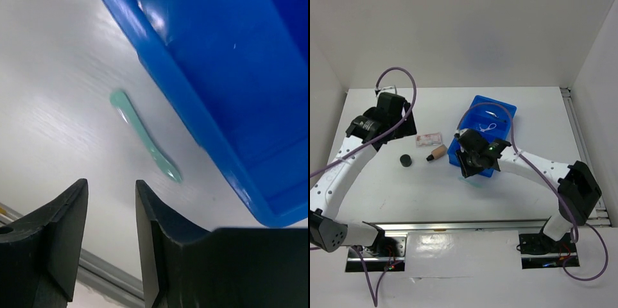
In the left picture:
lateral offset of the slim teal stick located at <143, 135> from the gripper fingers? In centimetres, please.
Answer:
Looks like 2.7 centimetres right.
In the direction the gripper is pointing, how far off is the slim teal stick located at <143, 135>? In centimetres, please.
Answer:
It's 8.0 centimetres.
